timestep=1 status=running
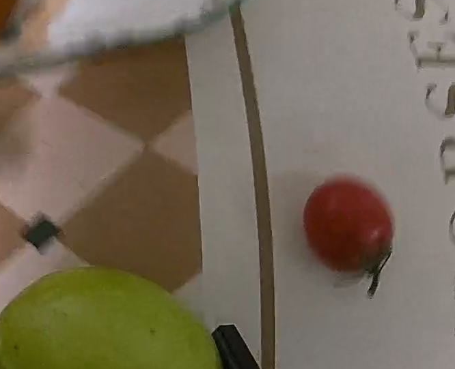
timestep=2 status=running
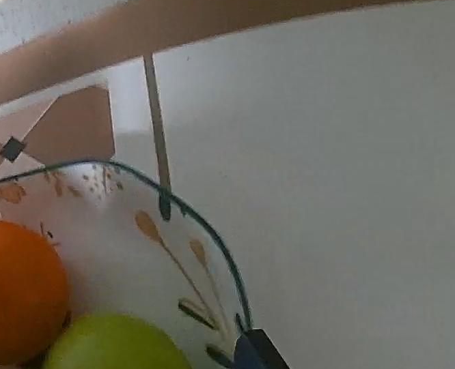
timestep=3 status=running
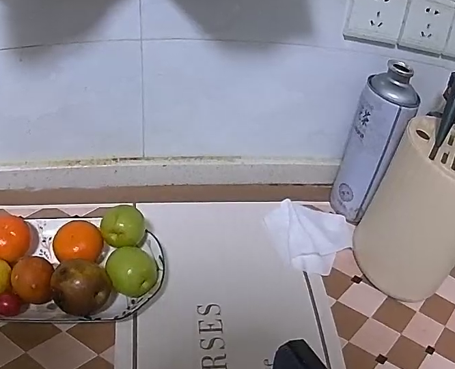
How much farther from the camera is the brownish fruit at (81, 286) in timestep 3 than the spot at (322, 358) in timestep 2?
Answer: 9.9in.
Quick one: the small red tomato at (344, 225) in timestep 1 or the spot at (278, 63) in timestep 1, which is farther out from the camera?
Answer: The spot at (278, 63) in timestep 1.
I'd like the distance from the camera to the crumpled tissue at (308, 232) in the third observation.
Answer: ~23.3in.
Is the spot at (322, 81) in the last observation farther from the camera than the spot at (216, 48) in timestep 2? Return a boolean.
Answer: True
